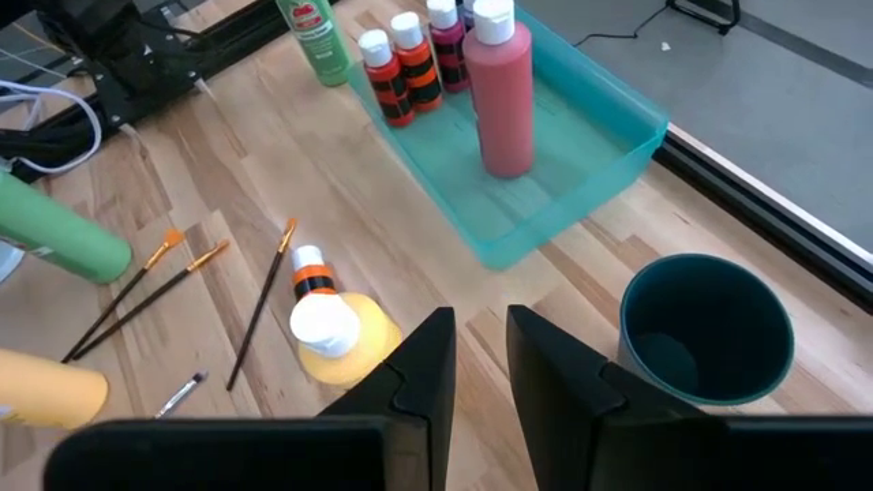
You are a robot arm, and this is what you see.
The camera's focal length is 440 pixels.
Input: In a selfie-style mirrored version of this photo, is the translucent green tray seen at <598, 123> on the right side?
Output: no
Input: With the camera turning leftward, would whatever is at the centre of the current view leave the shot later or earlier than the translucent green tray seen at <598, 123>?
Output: later
